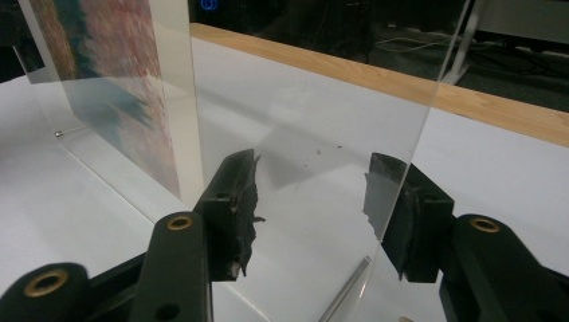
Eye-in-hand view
Q: what is distance of pixel (x=541, y=67) to the camera
A: approx. 156.7 cm
Q: What margin of depth does pixel (x=526, y=28) have over pixel (x=63, y=226)?
A: approx. 110.8 cm
Q: What is the range offset of pixel (x=487, y=62) behind pixel (x=203, y=218)?
A: approx. 158.8 cm
Q: Farther one, pixel (x=234, y=171) or pixel (x=509, y=286)?
A: pixel (x=234, y=171)
Q: Calculate the distance from pixel (x=487, y=62) to pixel (x=234, y=171).
A: approx. 204.7 cm
Q: How far apart, point to point, are pixel (x=509, y=286) and pixel (x=541, y=67)?
A: approx. 209.7 cm
